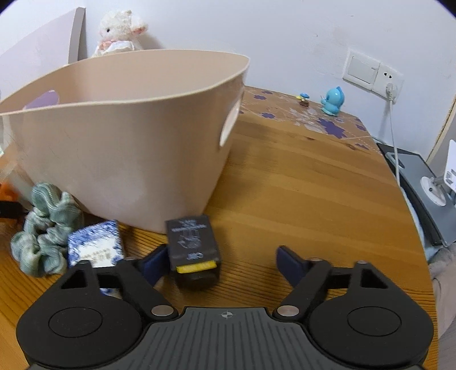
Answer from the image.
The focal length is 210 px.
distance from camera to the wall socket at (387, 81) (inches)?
around 14.1 in
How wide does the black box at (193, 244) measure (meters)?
around 0.031 m
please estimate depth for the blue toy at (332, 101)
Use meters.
around 0.390 m
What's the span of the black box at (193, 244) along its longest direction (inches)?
around 2.0 in
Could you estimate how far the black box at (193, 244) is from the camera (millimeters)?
around 130 mm
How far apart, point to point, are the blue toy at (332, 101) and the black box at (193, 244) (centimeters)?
around 43.5 cm
